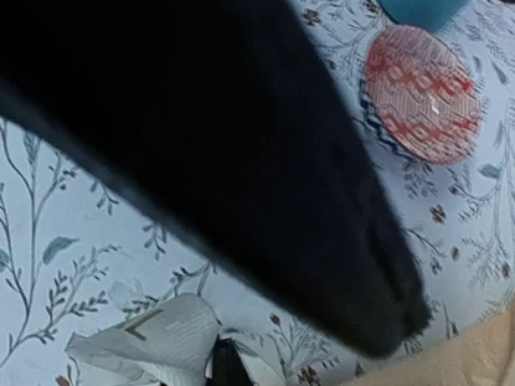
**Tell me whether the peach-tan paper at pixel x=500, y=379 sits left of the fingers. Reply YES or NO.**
NO

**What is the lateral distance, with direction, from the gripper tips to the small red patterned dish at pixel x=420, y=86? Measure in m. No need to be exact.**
right: 0.19 m

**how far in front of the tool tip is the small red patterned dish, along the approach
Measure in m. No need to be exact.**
0.26 m

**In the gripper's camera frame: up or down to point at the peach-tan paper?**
down

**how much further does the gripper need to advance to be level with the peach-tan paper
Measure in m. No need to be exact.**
0.06 m

